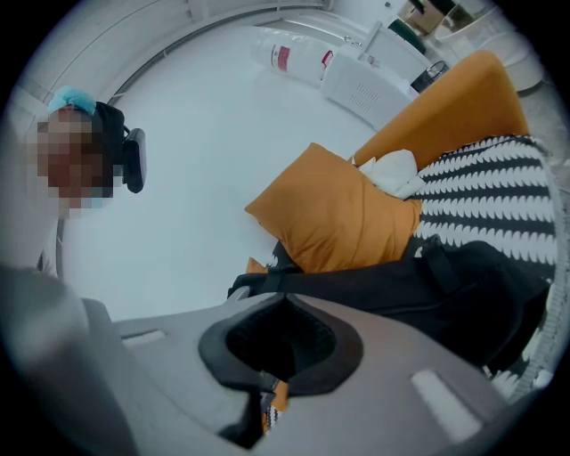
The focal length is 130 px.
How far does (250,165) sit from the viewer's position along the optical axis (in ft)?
1.961

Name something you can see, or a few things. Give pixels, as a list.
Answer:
- thin black strip [239,426]

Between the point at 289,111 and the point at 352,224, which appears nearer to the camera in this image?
the point at 352,224

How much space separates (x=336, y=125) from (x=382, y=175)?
521mm

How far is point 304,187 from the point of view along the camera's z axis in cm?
45.4

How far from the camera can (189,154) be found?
56.6cm

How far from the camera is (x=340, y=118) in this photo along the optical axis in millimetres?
655

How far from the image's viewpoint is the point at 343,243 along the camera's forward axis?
14.47 inches

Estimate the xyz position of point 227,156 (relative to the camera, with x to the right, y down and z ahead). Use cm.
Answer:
(-28.4, -35.8, 58.7)

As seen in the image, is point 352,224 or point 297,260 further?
point 297,260

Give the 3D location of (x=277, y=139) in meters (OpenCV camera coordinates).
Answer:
(-0.040, -0.457, 0.613)

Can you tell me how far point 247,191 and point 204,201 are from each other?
0.210 metres

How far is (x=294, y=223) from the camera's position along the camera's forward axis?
442 mm

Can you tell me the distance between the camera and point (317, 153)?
1.624 feet

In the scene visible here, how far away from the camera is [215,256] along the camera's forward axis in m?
0.569

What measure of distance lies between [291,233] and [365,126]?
878mm

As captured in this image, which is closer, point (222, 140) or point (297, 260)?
point (297, 260)

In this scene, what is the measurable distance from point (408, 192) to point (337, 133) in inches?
21.89
